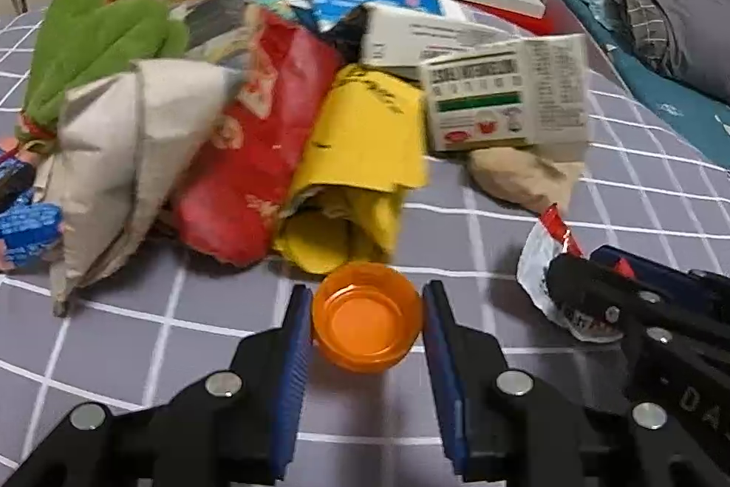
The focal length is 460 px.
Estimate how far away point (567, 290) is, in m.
0.146
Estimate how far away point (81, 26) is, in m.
0.135
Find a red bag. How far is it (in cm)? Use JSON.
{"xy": [265, 148], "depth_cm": 18.1}
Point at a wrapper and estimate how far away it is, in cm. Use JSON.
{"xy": [539, 251], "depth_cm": 16.7}
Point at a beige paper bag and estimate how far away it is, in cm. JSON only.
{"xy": [125, 162], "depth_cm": 11.1}
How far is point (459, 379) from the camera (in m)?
0.080
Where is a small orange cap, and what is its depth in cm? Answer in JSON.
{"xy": [366, 327], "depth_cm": 12.2}
